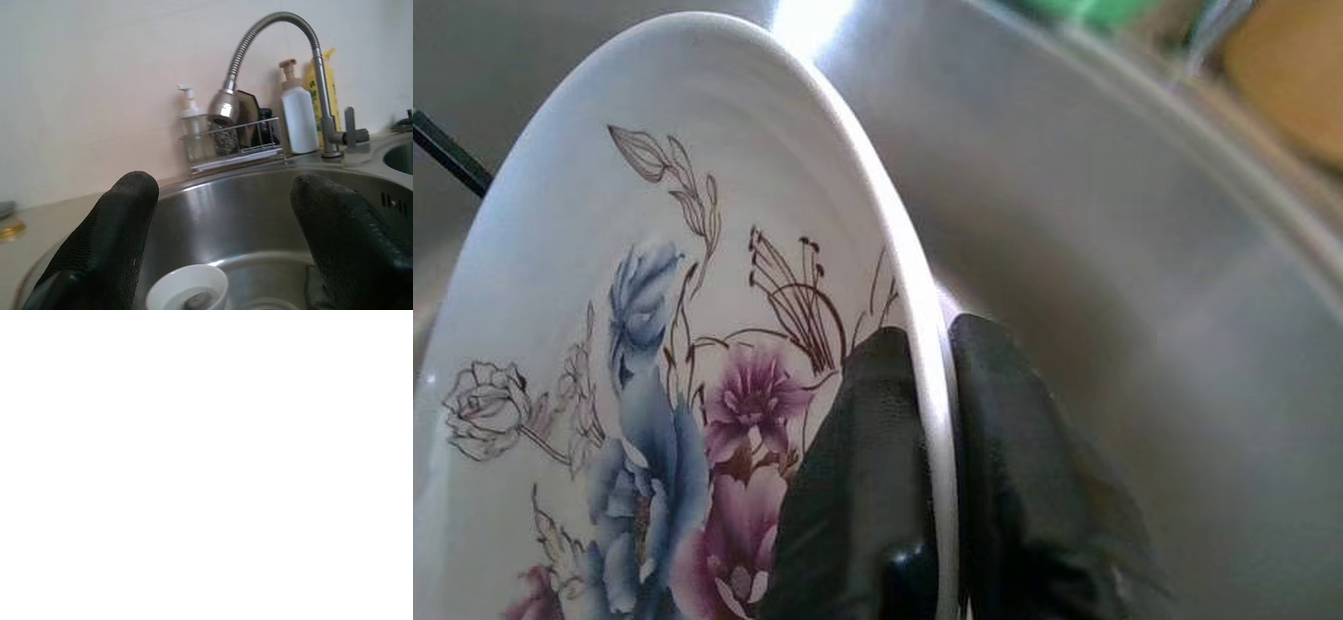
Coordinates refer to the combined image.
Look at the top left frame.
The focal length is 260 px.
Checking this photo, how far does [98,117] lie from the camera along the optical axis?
59.5cm

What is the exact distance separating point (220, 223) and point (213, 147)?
0.157 m

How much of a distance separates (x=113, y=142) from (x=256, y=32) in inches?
15.29

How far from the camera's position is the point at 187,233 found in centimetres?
47.3

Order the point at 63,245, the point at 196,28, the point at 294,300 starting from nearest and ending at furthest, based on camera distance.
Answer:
the point at 63,245 → the point at 294,300 → the point at 196,28

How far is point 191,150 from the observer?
553 millimetres

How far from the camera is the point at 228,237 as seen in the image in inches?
19.41

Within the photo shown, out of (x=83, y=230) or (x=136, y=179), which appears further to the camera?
(x=136, y=179)

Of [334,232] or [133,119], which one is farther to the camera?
[133,119]

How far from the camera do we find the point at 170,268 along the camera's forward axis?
0.439m

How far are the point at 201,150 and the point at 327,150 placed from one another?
243 millimetres

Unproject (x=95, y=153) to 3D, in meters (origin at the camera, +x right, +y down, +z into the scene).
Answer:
(-0.260, -0.004, 0.608)

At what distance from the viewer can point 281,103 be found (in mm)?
539

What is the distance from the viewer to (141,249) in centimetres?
8.7

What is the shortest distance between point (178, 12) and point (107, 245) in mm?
599

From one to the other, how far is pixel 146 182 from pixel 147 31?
1.838ft

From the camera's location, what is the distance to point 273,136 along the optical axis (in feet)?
1.709

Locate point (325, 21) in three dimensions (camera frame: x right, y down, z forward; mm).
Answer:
(244, -278, 541)

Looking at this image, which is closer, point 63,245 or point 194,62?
point 63,245

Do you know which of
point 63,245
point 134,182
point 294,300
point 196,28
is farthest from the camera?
point 196,28

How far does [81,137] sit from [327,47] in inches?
22.63

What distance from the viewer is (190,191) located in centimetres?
49.1

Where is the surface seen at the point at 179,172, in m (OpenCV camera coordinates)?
(-0.065, 0.041, 0.606)
